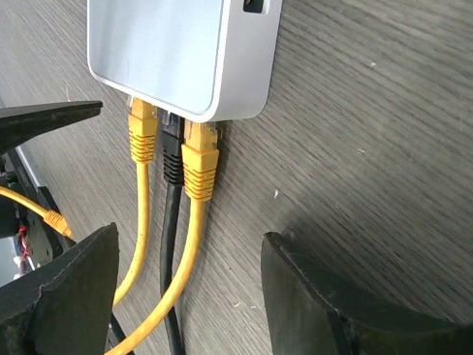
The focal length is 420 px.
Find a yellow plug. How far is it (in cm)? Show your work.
Position in the image: (201, 153)
Edges: (183, 162), (216, 162)
Size in the image = 216 - 183 = 33 px
Real size ~ 1.3 cm
Distance from the camera = focal length * real size / size in the image = 420 * 1.3 / 33 = 16.5 cm
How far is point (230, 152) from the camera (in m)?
0.16
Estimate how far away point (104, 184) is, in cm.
26.9
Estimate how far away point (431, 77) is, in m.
0.10
